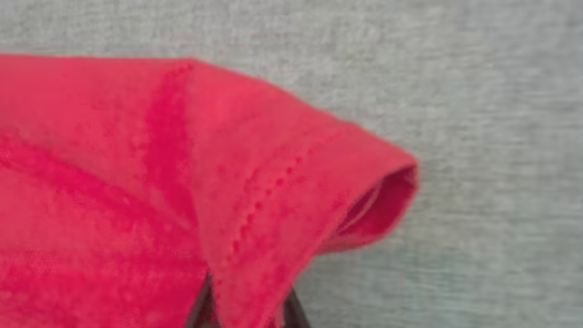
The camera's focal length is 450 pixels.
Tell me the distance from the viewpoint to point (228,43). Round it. The camera is 11 cm from point (228,43).
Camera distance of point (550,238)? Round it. Depth: 10 cm.
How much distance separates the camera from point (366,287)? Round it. Estimated at 10 cm.
